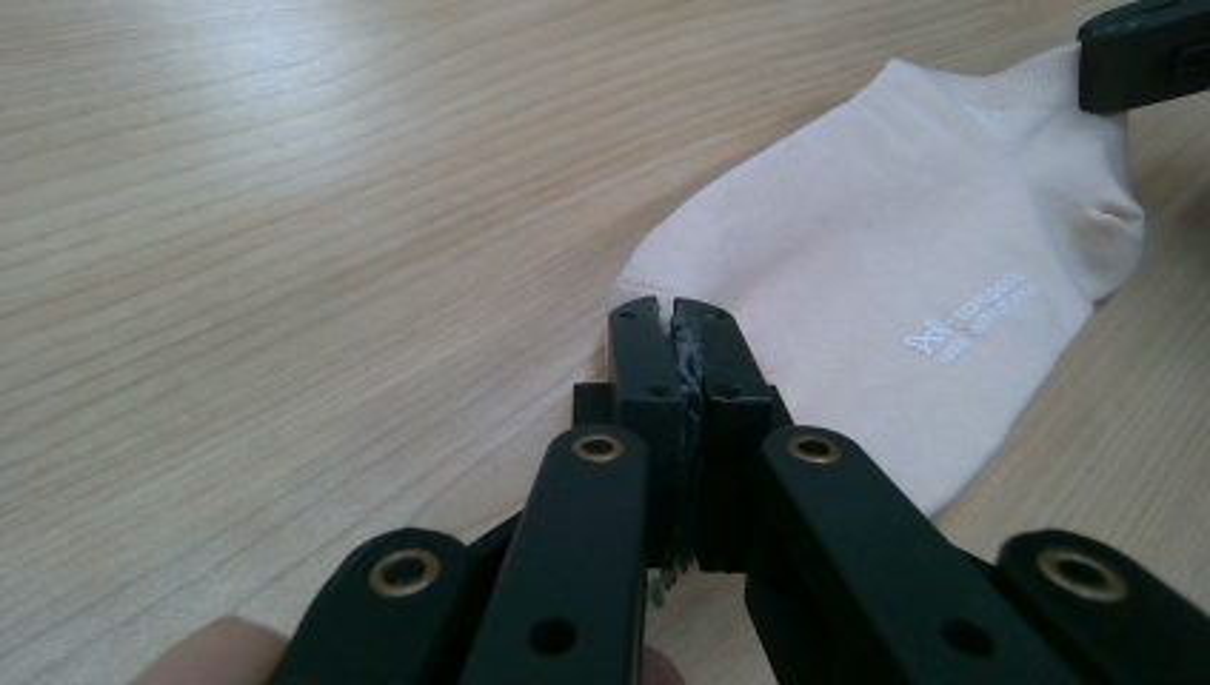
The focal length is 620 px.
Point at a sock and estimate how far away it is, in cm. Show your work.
Position in the image: (914, 244)
Edges: (795, 135), (1065, 340)
Span in pixels = sqrt((1065 - 795)^2 + (340 - 135)^2) = 339 px
Actual span ≈ 8.1 cm
Distance = focal length * actual span / span in pixels = 620 * 8.1 / 339 = 14.8 cm
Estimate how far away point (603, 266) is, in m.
0.15
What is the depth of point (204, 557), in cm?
10.3
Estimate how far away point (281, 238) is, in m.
0.14
